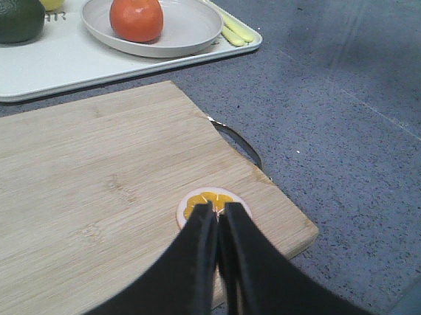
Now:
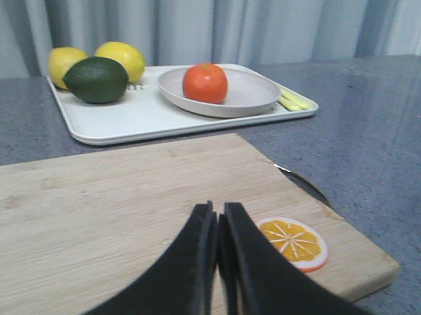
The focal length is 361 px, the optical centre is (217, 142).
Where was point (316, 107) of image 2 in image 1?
[260, 40]
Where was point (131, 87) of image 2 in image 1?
[52, 16]
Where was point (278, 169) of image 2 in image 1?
[213, 124]
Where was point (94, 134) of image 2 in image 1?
[5, 89]
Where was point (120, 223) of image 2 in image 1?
[35, 210]
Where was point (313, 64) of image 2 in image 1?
out of view
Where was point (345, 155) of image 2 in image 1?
[284, 99]
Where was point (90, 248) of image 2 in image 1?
[1, 245]
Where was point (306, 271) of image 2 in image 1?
hidden
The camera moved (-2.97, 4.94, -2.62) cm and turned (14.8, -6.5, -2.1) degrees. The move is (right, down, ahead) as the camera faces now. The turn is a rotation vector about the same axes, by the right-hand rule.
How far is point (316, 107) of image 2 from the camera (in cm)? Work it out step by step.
Match in image 1: (260, 40)
Lens distortion: small
Corrected for the turn = (260, 40) rotated by (-14.8, 6.5, 2.1) degrees = (302, 137)
Shift in y = 137 − 107 = 30 px
Pixels from centre = 137 − 142 = -5 px
Depth = (focal length × move down − pixels from centre × move ahead) / shift = (361 × 4.94 − (-5) × (-2.62)) / 30 = (1783.34 − 13.1) / 30 = 1770.24 / 30 = 59.0 cm
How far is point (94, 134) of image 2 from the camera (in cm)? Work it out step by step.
Match in image 1: (5, 89)
Lens distortion: small
Corrected for the turn = (5, 89) rotated by (-14.8, 6.5, 2.1) degrees = (58, 177)
Shift in y = 177 − 134 = 43 px
Pixels from centre = 177 − 142 = 35 px
Depth = (focal length × move down − pixels from centre × move ahead) / shift = (361 × 4.94 − 35 × (-2.62)) / 43 = (1783.34 − (-91.7)) / 43 = 1875.04 / 43 = 43.6 cm
